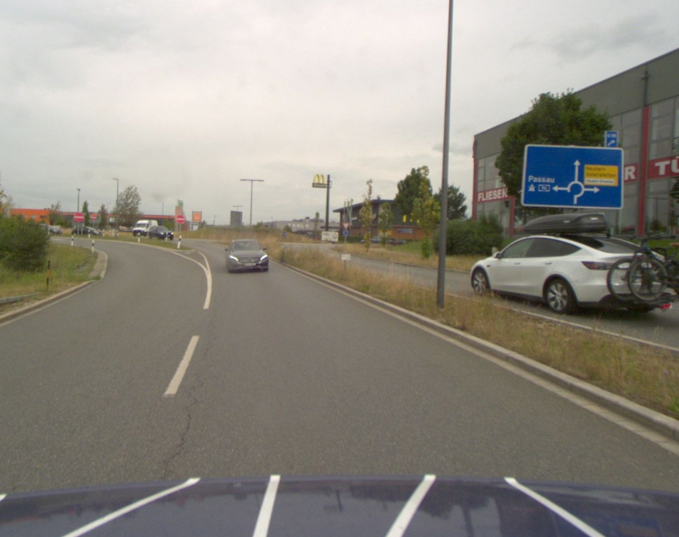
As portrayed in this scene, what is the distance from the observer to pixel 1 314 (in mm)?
9169

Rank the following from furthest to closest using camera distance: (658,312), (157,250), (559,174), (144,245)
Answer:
(144,245) → (157,250) → (559,174) → (658,312)

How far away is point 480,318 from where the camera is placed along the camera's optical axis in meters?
9.39

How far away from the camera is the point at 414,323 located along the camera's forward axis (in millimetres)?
8391

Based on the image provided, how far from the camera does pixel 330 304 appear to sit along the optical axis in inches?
442

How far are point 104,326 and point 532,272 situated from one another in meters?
9.09

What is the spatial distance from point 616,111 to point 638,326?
28723 millimetres

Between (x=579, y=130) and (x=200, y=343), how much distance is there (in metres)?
27.1

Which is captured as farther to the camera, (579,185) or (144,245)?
(144,245)

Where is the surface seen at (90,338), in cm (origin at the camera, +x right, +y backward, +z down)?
(-440, -752, 123)

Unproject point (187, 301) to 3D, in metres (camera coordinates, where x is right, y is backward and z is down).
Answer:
(-4.22, -12.06, 0.90)

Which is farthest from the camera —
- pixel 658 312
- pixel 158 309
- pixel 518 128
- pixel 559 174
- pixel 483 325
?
pixel 518 128

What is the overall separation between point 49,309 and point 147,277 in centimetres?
854

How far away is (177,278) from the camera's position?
60.7ft

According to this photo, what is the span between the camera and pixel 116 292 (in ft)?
46.2

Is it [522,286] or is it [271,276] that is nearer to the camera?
[522,286]

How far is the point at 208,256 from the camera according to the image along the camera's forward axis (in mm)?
31103

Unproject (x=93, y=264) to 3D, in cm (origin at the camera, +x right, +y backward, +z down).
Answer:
(-1478, -2545, -21)

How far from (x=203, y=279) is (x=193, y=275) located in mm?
2030

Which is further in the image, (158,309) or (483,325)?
(158,309)

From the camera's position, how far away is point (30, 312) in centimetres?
966

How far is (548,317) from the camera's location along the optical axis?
10295mm

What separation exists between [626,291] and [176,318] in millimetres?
8402
